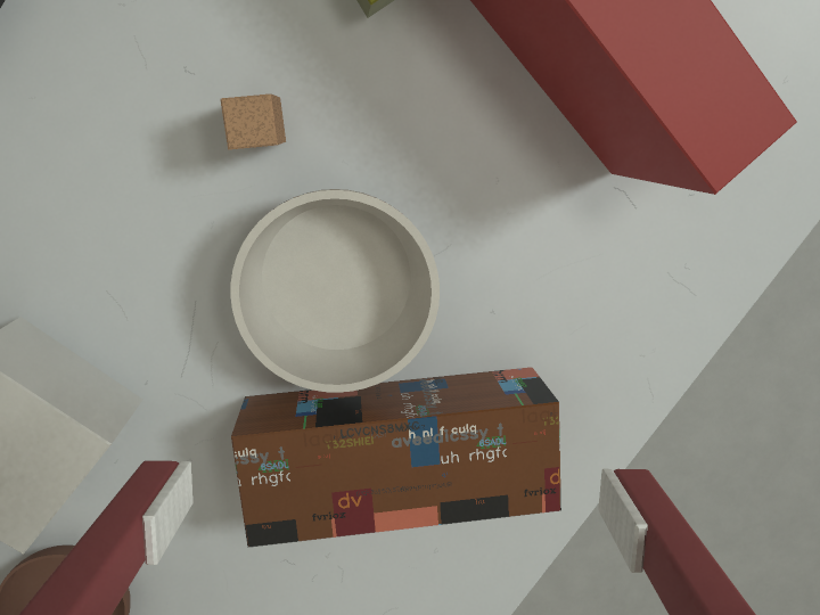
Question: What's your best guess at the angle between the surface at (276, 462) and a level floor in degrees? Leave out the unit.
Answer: 0

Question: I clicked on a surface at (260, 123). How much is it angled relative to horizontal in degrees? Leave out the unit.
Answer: 0

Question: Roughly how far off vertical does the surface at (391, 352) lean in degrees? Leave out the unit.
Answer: 10

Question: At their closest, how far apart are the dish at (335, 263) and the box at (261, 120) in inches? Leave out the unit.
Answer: 1.0

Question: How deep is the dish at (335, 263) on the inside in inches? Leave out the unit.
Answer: 1.3

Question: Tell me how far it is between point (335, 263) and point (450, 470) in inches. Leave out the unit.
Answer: 4.7

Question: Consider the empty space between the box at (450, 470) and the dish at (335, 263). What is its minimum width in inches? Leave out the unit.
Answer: 0.5

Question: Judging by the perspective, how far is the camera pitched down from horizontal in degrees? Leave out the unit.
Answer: 74

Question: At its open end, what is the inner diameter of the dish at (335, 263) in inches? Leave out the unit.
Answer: 3.6

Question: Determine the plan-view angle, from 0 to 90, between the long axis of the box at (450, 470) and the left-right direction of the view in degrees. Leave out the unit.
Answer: 4

